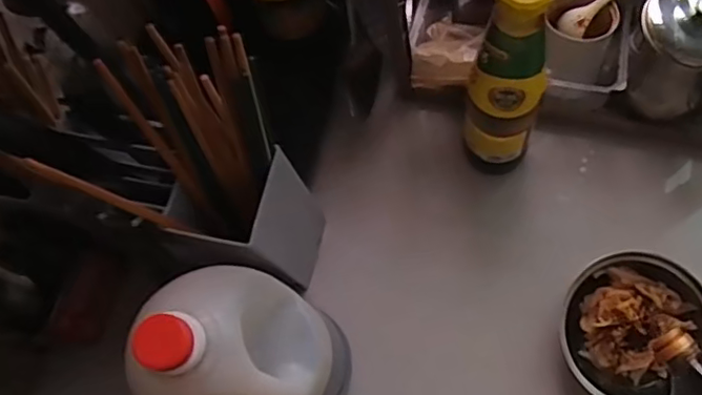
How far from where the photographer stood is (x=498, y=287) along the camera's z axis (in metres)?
0.597

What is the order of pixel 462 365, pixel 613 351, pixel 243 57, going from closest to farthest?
pixel 243 57 < pixel 613 351 < pixel 462 365

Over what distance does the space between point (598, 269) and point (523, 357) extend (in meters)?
0.113

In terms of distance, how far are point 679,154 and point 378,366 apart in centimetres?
38.6

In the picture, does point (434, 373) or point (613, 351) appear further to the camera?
point (434, 373)

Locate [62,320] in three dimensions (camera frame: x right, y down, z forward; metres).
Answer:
(-0.244, 0.107, 0.563)

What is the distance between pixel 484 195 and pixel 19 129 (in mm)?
403

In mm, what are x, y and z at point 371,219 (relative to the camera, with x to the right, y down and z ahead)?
(23, 22, 627)

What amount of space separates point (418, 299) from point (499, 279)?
8.4cm

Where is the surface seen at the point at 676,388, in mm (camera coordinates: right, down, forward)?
(261, 153, 454)

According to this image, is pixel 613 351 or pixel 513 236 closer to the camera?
pixel 613 351

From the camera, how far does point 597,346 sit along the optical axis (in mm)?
537

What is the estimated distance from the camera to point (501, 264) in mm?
602

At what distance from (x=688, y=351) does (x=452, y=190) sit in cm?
27.4

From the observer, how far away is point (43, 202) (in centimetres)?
50.2

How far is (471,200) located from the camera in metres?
0.624

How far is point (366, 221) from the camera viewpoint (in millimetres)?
626

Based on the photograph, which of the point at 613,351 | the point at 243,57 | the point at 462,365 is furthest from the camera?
the point at 462,365

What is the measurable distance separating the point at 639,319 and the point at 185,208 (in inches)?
15.74

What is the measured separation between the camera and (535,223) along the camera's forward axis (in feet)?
1.987

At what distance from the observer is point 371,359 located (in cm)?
58.6

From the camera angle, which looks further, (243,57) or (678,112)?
(678,112)

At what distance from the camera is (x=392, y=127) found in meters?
0.650
